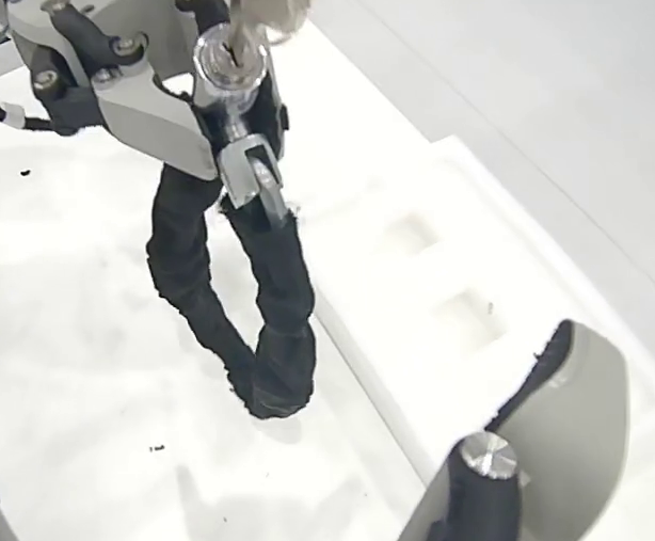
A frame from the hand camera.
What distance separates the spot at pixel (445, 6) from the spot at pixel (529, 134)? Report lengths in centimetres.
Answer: 51.2
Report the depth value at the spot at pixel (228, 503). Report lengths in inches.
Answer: 15.3
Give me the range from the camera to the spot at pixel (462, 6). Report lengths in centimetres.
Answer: 165.3
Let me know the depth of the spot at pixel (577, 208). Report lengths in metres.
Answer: 1.357
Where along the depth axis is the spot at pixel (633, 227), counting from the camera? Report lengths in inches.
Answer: 53.1
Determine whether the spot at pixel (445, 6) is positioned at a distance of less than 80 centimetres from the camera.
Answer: no
